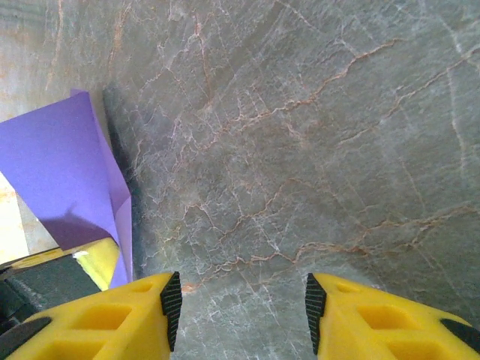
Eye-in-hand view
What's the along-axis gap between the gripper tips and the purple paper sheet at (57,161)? around 11.0 centimeters
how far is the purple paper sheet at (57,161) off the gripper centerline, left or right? left: 12.4 centimeters
